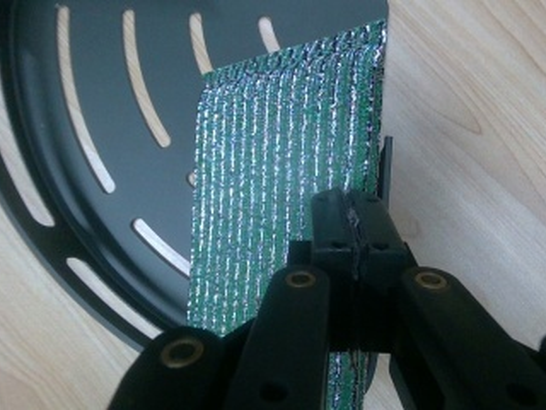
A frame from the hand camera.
please estimate depth for the slotted tray @ (74, 120)
(Unit: cm) Number only.
Answer: 22.4
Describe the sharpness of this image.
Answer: slightly soft and grainy
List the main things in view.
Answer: gripper, shiny striped sheet, slotted tray, wood-grain surface
Of the two, the point @ (285, 152) and the point at (127, 217), which one is farther back?
Answer: point at (127, 217)
Is the distance from the camera to the point at (256, 216) smaller than the distance from the camera to the point at (69, 199)? (yes/no)
Answer: yes
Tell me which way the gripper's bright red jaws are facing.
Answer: The gripper's jaws are black, not bright red, and they point up toward the top of the image.
